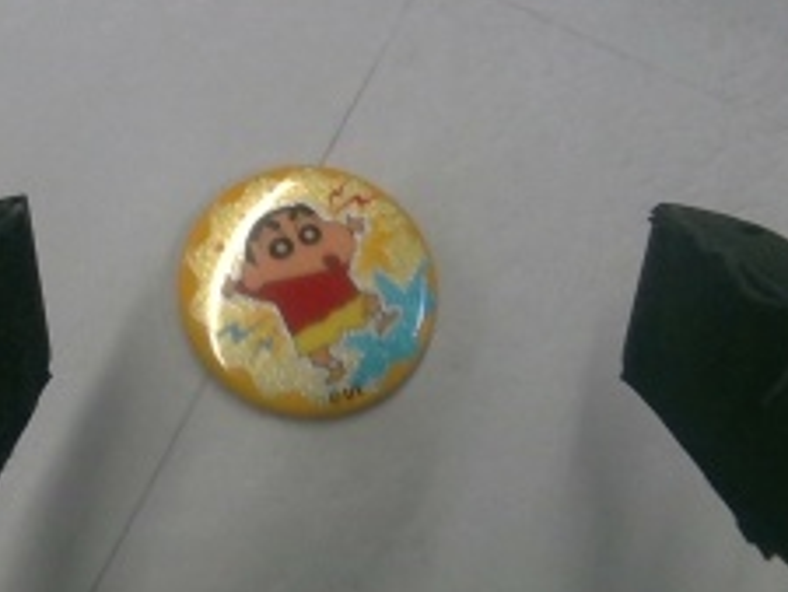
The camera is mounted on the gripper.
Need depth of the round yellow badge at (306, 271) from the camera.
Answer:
about 12.8 cm
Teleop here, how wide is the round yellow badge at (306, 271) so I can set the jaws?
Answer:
about 4.4 cm
